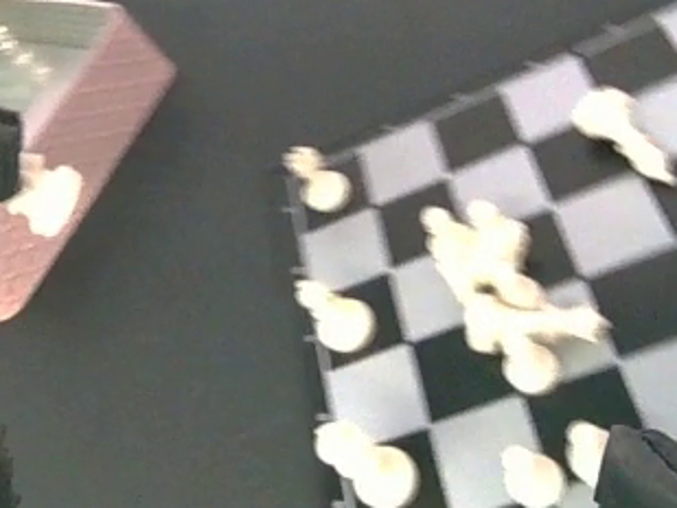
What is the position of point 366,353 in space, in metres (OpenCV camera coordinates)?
(0.010, 0.035, 0.311)

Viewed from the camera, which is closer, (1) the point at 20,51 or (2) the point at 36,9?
(2) the point at 36,9

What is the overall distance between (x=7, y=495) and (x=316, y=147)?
31.2 centimetres

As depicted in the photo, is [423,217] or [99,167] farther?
[99,167]

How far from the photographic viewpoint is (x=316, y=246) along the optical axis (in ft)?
1.132

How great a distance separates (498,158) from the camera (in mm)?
330

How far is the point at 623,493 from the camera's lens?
0.306 feet

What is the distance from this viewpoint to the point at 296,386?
336 millimetres

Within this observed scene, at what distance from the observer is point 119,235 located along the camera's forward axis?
0.424 m

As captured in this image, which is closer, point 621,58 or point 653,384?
point 653,384

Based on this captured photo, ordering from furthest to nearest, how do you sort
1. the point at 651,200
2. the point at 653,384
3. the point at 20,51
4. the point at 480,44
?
1. the point at 20,51
2. the point at 480,44
3. the point at 651,200
4. the point at 653,384

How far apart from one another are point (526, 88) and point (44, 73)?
0.325 meters

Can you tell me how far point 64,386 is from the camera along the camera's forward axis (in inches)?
15.30

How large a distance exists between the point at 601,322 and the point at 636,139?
0.225ft

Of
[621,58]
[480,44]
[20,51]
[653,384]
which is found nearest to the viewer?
[653,384]

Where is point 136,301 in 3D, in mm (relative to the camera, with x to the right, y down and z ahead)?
(-93, 22, 395)

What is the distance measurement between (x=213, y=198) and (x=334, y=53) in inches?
3.70

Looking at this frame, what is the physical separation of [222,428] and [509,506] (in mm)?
123

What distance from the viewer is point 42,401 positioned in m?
0.389

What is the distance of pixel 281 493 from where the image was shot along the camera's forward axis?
317 mm

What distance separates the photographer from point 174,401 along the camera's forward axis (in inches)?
14.08

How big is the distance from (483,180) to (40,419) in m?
0.222

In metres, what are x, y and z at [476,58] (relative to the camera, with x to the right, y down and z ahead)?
(0.061, -0.087, 0.381)
